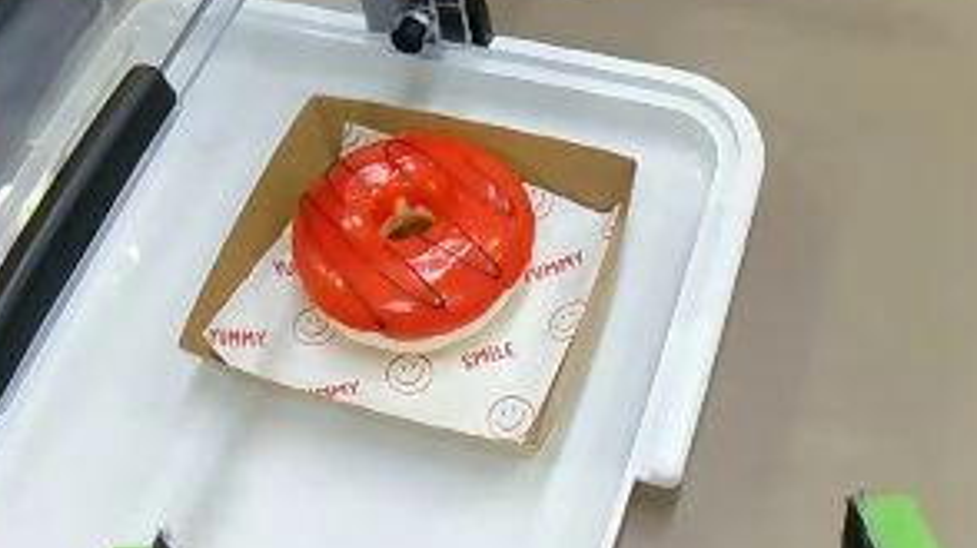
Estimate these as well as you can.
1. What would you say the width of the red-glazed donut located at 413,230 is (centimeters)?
I'd say 9 cm.
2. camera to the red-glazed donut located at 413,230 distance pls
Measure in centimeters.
Somewhere near 46 cm.
